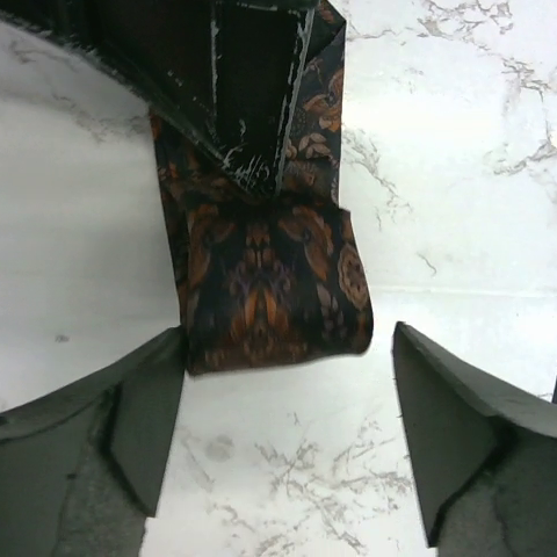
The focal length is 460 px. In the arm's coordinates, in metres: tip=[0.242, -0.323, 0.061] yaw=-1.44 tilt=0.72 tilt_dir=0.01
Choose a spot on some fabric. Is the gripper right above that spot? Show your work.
Fabric: at (272, 289)
Spot straight below the gripper: (288, 337)
Offset right in the image ≈ -0.006 m
Offset up in the image ≈ 0.016 m
Image right, in the arm's axes = (cos(yaw), sin(yaw)) = (cos(-1.44), sin(-1.44)) = (0.130, -0.991)
Image up, in the arm's axes = (-sin(yaw), cos(yaw)) = (0.991, 0.130)
Move = offset right × image right + offset up × image up = -0.006 × (0.130, -0.991) + 0.016 × (0.991, 0.130) = (0.015, 0.008) m
Goal = tip + move = (0.242, -0.323) + (0.015, 0.008) = (0.257, -0.315) m
Length of the move = √(0.015² + 0.008²) = 0.017 m
Lined up (within 0.02 m)? 0.017 < 0.02, so yes
